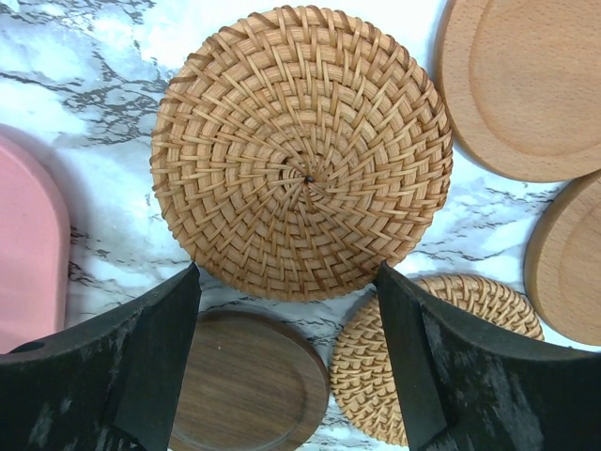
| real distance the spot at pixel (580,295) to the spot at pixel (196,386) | 7 inches |
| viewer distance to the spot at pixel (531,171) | 5 inches |
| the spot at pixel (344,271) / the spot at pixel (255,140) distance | 2 inches |
